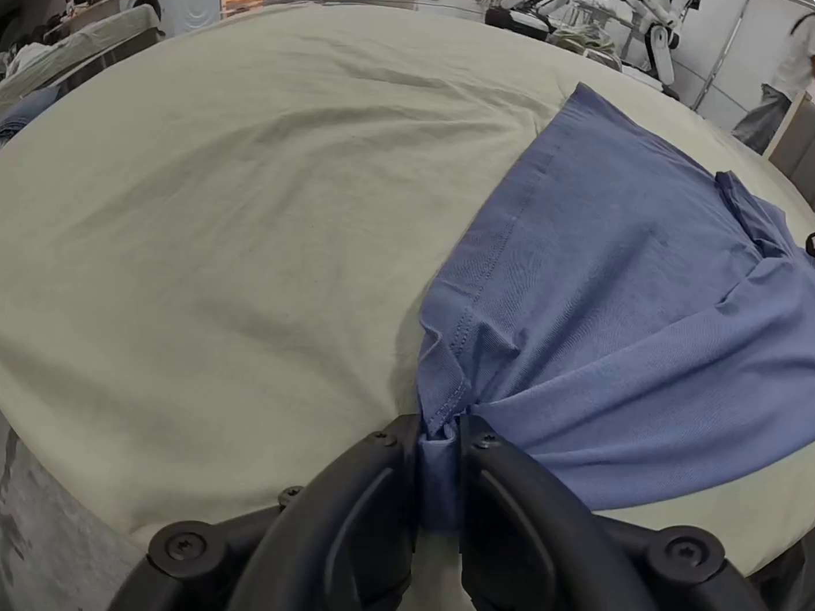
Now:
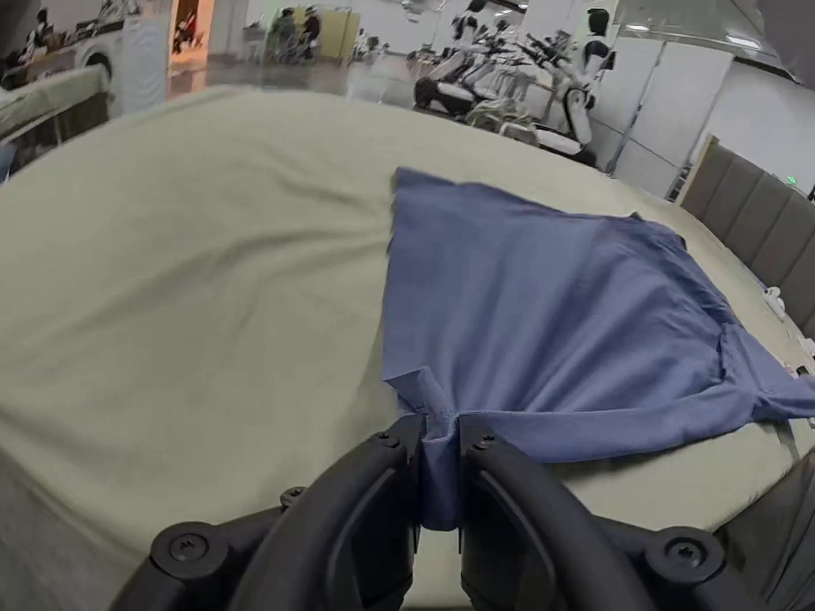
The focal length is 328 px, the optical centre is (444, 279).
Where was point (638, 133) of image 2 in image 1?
[722, 82]
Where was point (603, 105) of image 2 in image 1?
[685, 48]
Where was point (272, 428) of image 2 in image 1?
[291, 342]
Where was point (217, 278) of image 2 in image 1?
[251, 153]
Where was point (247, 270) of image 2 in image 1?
[291, 144]
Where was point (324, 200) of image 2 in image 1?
[393, 82]
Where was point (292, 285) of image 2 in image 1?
[348, 159]
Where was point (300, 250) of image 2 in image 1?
[361, 124]
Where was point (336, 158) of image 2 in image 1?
[407, 51]
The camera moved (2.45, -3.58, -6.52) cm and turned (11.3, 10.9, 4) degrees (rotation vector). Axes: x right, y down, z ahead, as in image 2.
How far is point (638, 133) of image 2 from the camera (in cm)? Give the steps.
In image 1: (722, 82)
Lens distortion: too large to triangulate
Depth ~ 291.1 cm
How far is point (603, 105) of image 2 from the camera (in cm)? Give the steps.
In image 1: (685, 48)
Lens distortion: too large to triangulate
Depth ~ 354.9 cm
